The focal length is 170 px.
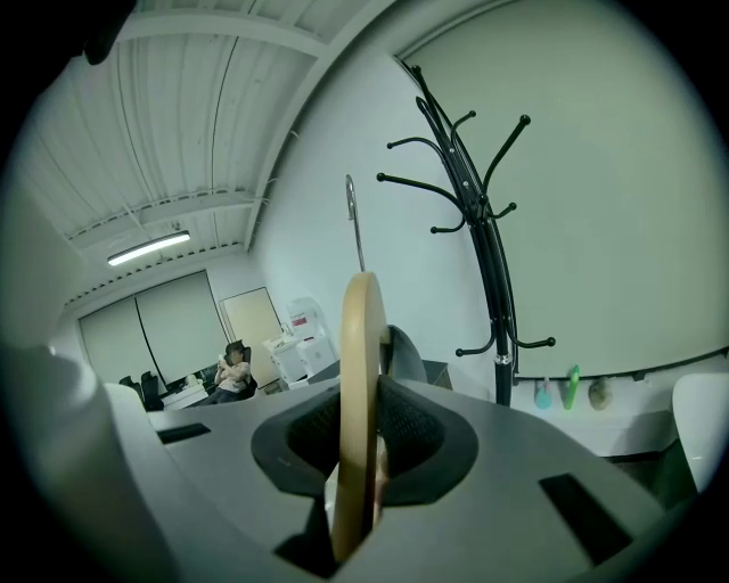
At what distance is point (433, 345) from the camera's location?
0.866 m

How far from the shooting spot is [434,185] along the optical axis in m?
0.622

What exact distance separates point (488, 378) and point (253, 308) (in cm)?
367.4

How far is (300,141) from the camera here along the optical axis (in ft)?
3.813

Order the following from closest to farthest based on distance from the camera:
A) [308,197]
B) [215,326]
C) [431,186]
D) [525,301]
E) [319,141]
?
[431,186]
[525,301]
[319,141]
[308,197]
[215,326]

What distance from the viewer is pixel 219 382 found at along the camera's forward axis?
5.414 feet

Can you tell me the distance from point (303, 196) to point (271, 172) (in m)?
0.874

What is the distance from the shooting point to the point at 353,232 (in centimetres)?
105.3

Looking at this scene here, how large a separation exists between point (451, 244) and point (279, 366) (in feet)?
8.150

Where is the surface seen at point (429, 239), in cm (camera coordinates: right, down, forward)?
(27.6, -23.3, 71.7)

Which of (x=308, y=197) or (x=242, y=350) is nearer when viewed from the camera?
(x=308, y=197)

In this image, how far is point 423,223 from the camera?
0.716 meters

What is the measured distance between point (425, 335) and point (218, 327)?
392.3 centimetres

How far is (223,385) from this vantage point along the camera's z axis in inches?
61.89

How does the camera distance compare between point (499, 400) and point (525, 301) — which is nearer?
point (499, 400)

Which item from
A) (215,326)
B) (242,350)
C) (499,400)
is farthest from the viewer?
(215,326)

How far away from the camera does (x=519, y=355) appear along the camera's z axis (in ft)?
2.279

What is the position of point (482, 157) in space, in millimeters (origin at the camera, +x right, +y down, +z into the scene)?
(512, -602, 563)

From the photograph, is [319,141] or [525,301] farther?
[319,141]

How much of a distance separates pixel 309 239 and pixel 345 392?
157.5cm

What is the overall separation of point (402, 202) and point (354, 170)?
15.89 inches

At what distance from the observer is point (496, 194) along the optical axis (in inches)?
23.00

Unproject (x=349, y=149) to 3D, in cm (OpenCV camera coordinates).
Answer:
(-11.2, -86.9, 86.5)
